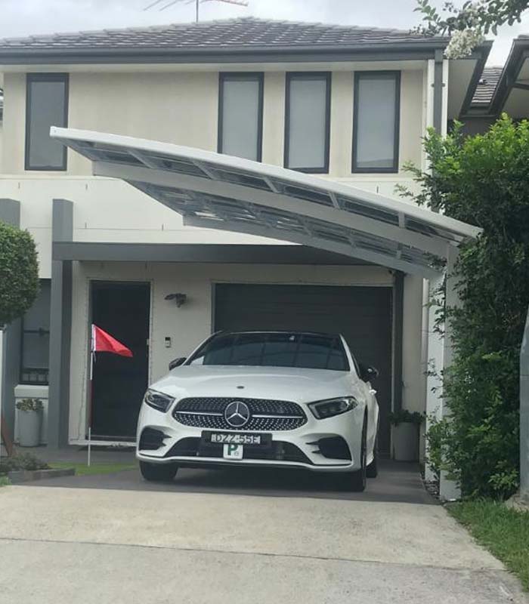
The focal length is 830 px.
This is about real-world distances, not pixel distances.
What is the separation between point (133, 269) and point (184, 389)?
573 cm

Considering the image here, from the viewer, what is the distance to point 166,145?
7039 millimetres

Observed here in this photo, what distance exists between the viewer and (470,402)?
683 centimetres

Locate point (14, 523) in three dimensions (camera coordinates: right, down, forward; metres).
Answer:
(-1.79, 1.59, 5.96)

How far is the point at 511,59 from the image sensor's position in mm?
12469

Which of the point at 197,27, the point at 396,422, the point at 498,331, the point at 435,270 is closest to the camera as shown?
the point at 498,331

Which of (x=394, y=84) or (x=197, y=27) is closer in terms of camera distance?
(x=394, y=84)

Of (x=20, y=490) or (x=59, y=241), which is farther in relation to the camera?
(x=59, y=241)

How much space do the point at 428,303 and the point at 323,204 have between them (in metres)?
1.33

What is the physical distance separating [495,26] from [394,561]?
3182mm

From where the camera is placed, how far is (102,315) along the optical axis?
13.2 m

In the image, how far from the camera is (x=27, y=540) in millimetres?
5512

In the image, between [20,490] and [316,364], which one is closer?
[20,490]

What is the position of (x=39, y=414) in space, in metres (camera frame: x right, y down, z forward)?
(-3.46, 1.73, 12.80)

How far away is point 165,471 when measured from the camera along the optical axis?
318 inches

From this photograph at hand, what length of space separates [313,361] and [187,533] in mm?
3420

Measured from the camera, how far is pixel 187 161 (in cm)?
732

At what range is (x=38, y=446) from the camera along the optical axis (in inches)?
504

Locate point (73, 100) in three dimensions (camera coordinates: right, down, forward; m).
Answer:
(-3.04, -3.20, 13.22)

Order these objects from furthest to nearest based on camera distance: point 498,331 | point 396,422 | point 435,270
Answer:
point 396,422
point 435,270
point 498,331

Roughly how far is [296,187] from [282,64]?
19.0 feet

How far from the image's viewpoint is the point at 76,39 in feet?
44.5

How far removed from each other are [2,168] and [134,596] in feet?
33.7
